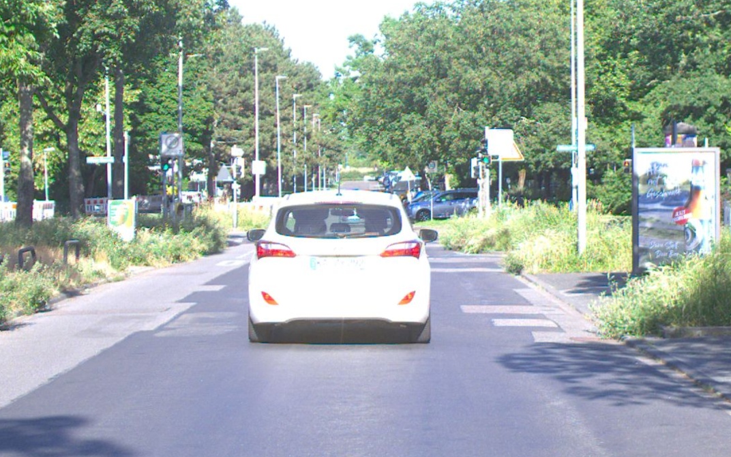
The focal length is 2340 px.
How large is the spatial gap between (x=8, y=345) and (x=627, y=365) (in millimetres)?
6908

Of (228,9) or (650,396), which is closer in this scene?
(650,396)

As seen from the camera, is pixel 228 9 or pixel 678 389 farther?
pixel 228 9

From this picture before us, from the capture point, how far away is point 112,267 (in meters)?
39.6

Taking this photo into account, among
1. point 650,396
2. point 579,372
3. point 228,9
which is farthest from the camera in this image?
point 228,9

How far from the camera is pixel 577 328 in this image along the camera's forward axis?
26.2 metres

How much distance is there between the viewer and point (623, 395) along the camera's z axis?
17.5 meters

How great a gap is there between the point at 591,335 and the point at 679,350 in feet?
9.27

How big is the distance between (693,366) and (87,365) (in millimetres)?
5312

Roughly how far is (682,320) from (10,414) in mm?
9759

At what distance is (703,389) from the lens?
18295 mm

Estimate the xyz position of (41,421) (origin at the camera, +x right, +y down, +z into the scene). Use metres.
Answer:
(-2.15, 1.27, 15.54)

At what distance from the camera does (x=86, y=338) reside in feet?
81.6

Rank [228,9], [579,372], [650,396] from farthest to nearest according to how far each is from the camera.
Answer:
[228,9], [579,372], [650,396]

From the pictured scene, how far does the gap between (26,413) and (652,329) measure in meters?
9.67

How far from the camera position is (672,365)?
2088 centimetres

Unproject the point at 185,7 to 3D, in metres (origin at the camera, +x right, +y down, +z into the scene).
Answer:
(-3.85, -4.69, 49.74)

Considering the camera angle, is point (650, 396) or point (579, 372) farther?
point (579, 372)

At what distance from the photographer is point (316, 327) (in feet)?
74.2

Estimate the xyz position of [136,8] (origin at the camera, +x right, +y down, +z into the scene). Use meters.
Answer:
(-4.62, -4.42, 47.24)

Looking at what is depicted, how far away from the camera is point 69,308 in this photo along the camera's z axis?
30.5 m

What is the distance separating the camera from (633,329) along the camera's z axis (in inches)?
966

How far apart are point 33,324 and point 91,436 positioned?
13.2m
